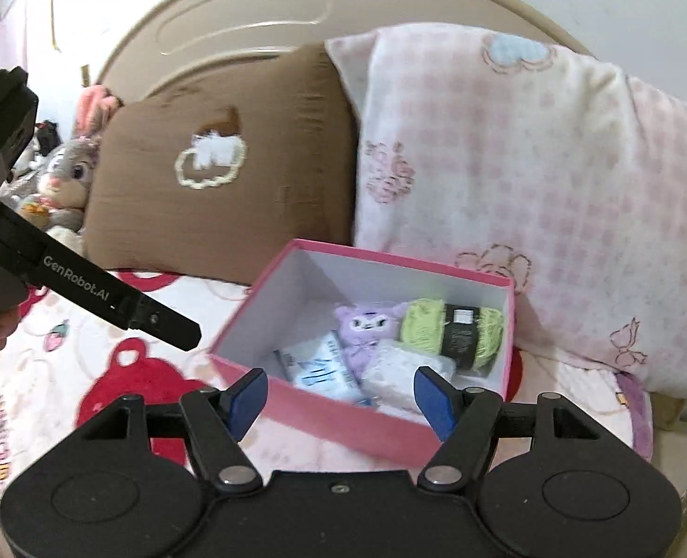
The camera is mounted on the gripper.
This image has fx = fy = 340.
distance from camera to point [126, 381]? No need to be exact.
41 cm
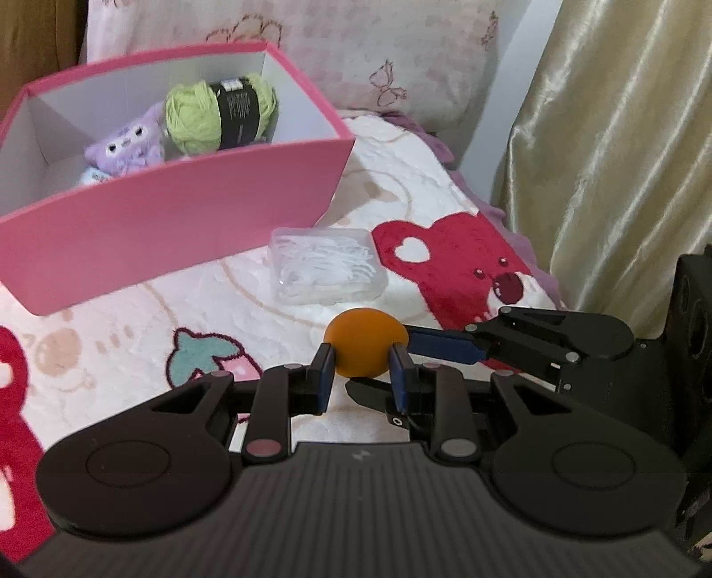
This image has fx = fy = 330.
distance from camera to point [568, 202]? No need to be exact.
60 cm
